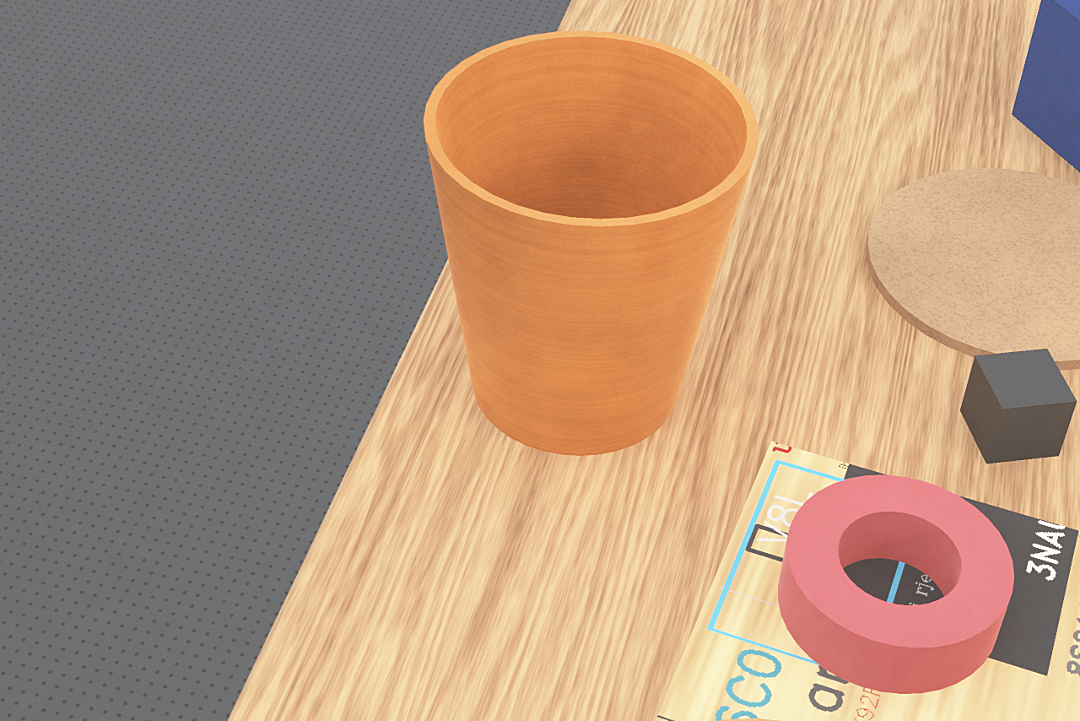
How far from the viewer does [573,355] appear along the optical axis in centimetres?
46.9

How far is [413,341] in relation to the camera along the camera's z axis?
1.766 feet

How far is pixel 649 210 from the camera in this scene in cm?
51.7

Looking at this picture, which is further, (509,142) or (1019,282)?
(1019,282)

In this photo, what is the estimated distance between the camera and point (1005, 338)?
0.54 m

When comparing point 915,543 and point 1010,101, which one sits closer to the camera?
point 915,543

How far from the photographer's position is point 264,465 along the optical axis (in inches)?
69.37

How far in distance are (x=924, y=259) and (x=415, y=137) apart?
165.5 centimetres

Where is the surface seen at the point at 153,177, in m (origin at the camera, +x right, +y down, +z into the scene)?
(-0.466, -0.220, 2.104)

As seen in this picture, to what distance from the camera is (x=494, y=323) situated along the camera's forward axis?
47.3cm

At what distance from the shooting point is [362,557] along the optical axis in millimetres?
474

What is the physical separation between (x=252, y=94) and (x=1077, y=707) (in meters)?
1.91

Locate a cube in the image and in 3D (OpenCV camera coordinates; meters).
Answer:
(1017, 405), at (0.135, 0.013, 0.493)

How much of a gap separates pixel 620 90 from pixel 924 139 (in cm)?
16.9

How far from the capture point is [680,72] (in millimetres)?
489

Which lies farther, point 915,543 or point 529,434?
point 529,434

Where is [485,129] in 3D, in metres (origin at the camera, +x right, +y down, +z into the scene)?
(-0.015, -0.065, 0.495)
